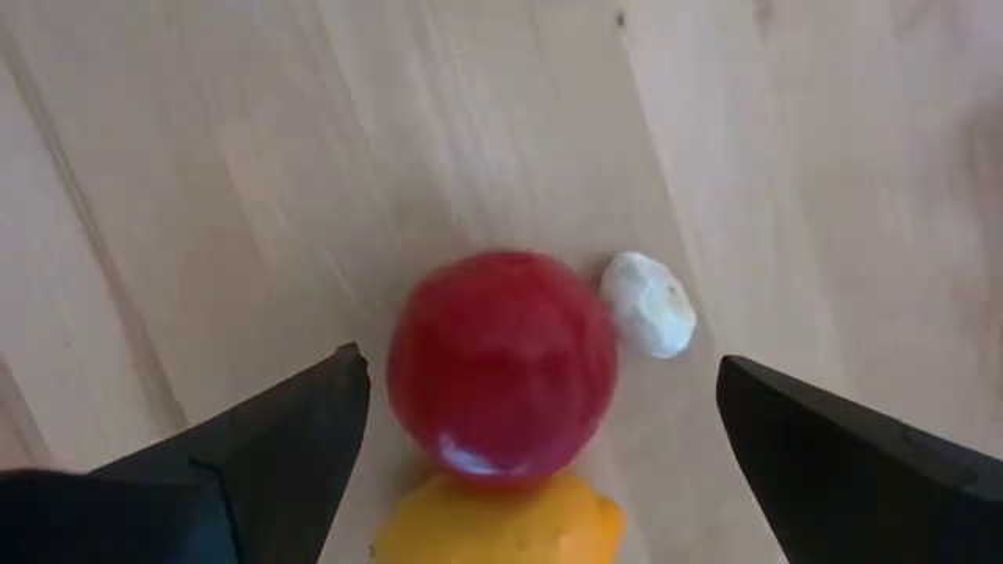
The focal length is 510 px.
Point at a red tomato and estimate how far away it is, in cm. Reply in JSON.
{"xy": [502, 364], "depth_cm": 12.0}
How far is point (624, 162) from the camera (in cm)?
17.3
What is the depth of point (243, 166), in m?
0.165
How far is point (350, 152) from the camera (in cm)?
16.7
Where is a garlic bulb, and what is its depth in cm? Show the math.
Location: (649, 306)
Edges: (623, 253), (674, 356)
Size in the image = √((674 - 623)² + (356 - 253)²) = 115 px
Actual size ≈ 3.7 cm
Distance = focal length × actual size / size in the image = 510 × 3.7 / 115 = 16.4 cm
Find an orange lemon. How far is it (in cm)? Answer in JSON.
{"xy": [500, 525], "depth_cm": 14.4}
